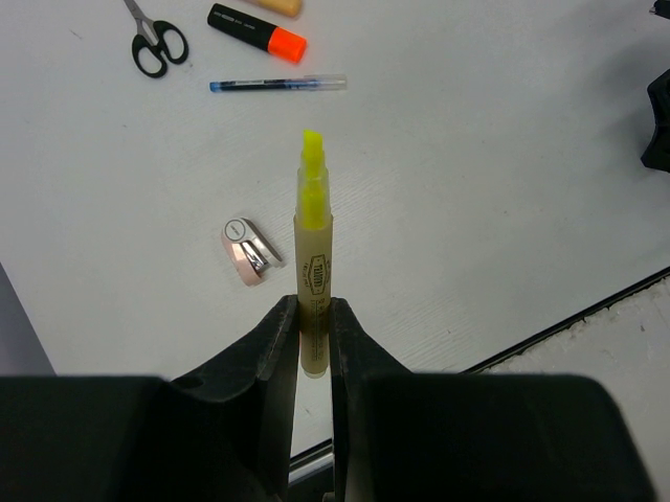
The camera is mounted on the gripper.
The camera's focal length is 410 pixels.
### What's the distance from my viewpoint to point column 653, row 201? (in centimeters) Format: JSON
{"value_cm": 40}

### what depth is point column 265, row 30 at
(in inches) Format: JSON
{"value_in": 16}

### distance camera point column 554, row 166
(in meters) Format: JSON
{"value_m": 0.40}

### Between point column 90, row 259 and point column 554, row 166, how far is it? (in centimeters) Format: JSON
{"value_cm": 49}

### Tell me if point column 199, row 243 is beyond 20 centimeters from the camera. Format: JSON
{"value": true}

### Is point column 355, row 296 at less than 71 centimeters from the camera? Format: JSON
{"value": true}

